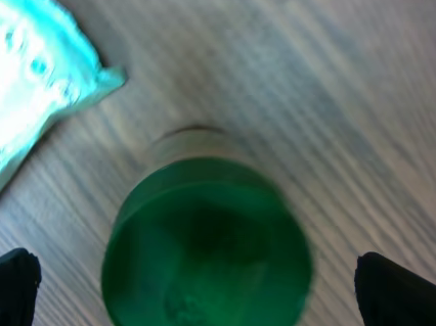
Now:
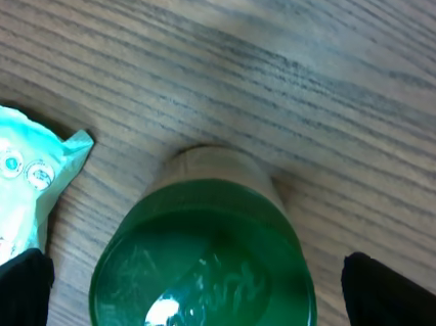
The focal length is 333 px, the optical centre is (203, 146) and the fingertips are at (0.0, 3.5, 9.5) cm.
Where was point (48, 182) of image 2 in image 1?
[68, 102]
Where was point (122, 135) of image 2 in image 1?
[152, 89]
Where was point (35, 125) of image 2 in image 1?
[78, 39]
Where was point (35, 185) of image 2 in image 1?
[54, 100]
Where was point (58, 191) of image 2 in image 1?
[67, 115]
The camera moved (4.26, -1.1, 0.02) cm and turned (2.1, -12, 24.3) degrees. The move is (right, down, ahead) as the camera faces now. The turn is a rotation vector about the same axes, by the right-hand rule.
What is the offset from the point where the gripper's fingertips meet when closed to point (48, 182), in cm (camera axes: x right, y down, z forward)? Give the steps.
In image 1: (68, 102)
Lens distortion: small
Without the rotation = (68, 102) rotated by (-2.1, 12, -24.3) degrees = (139, 158)
Parallax in x = 139 - 48 = 91 px
Pixels from centre = 139 - 203 = -64 px
Depth = (focal length * move right - pixels from centre * move ahead) / parallax = (333 * 4.26 - (-64) * 0.02) / 91 = (1418.58 - (-1.28)) / 91 = 1419.86 / 91 = 15.6 cm
Right of the camera = (x - centre x) * depth / focal length = (48 - 203) * 15.6 / 333 = -7.3 cm
Down from the camera = (y - centre y) * depth / focal length = (182 - 146) * 15.6 / 333 = 1.7 cm
From the fingertips = (right, down, depth) - fingertips = (-7.3, 1.7, 15.6) - (0.0, 3.5, 9.5) = (-7.3, -1.8, 6.1) cm
Is that point where the fingertips would close? no
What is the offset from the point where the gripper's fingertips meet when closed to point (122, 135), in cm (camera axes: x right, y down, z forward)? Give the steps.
In image 1: (152, 89)
Lens distortion: small
Without the rotation = (152, 89) rotated by (-2.1, 12, -24.3) degrees = (204, 113)
Parallax in x = 204 - 122 = 82 px
Pixels from centre = 204 - 203 = 1 px
Depth = (focal length * move right - pixels from centre * move ahead) / parallax = (333 * 4.26 - 1 * 0.02) / 82 = (1418.58 - 0.02) / 82 = 1418.56 / 82 = 17.3 cm
Right of the camera = (x - centre x) * depth / focal length = (122 - 203) * 17.3 / 333 = -4.2 cm
Down from the camera = (y - centre y) * depth / focal length = (135 - 146) * 17.3 / 333 = -0.6 cm
From the fingertips = (right, down, depth) - fingertips = (-4.2, -0.6, 17.3) - (0.0, 3.5, 9.5) = (-4.2, -4.1, 7.8) cm
Is that point where the fingertips would close? no
